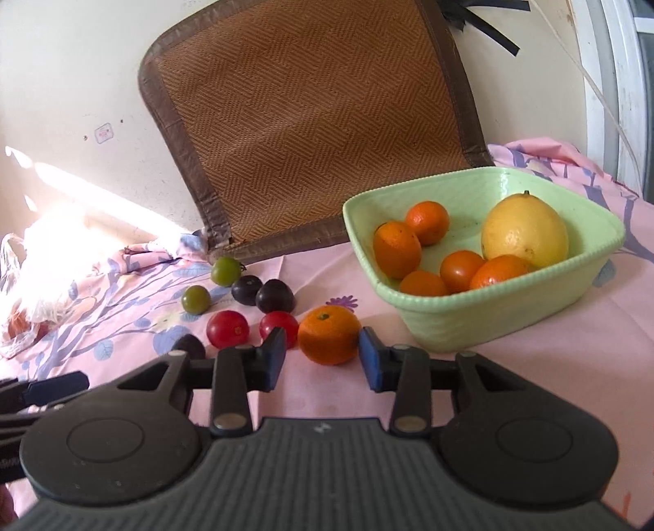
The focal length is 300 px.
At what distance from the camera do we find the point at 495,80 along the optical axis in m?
0.311

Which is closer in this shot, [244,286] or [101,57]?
[244,286]

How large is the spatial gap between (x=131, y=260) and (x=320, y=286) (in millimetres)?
322

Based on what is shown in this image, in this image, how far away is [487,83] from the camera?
315 mm

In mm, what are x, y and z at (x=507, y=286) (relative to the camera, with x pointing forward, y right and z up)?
(111, 79, -10)

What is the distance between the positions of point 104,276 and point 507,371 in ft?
1.678

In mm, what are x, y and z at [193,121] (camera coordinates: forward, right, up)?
(331, -162, 180)

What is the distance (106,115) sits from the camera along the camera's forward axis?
12.58 inches

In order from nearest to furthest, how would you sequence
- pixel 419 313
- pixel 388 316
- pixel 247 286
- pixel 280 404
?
1. pixel 419 313
2. pixel 280 404
3. pixel 388 316
4. pixel 247 286

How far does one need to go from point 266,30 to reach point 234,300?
302mm

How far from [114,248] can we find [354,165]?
0.412 meters

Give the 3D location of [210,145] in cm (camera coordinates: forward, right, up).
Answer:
(34.7, -14.0, 15.0)

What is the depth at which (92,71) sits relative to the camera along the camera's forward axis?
11.00 inches

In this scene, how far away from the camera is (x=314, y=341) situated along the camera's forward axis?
16.2 centimetres

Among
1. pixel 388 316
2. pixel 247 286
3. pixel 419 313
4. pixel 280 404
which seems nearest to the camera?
pixel 419 313

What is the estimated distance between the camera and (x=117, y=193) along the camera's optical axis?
0.385 m

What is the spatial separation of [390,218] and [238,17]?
0.967 feet

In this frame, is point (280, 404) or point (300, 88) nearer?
point (280, 404)

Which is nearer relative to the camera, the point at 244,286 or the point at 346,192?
the point at 244,286

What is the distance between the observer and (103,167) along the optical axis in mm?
361

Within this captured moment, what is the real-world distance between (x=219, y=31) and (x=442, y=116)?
0.291 meters

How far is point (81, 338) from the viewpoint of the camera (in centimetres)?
26.2

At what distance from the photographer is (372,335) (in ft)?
0.424
